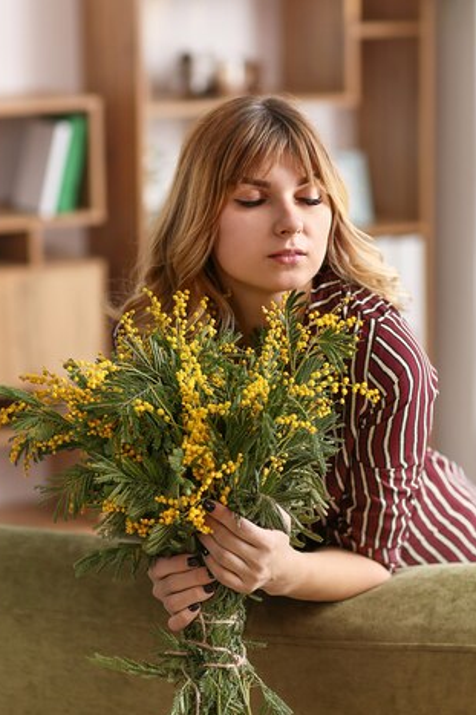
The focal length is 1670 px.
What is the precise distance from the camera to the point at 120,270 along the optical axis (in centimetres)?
452

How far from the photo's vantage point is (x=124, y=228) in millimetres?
4491

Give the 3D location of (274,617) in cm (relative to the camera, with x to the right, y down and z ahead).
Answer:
(4, 29, 187)

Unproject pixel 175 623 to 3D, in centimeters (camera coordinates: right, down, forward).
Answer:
(-6, 28, 172)

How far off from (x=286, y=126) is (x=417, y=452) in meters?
0.39

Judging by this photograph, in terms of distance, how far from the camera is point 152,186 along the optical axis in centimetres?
454

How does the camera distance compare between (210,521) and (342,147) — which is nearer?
(210,521)

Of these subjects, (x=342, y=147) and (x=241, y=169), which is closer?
(x=241, y=169)

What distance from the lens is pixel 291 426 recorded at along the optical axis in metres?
1.64

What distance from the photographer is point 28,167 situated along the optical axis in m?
4.38

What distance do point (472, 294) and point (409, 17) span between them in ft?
2.65

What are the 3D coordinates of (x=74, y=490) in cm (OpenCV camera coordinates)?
(-17, 13, 169)

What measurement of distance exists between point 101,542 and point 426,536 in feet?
1.34

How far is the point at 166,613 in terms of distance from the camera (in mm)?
1888

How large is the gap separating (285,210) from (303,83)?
3064 mm

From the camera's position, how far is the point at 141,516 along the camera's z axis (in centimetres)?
166

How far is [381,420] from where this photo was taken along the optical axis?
1829 millimetres

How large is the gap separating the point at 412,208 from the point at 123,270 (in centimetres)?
96

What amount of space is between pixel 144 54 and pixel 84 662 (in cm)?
274

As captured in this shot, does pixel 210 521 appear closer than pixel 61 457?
Yes

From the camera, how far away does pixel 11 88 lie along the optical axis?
4.47m
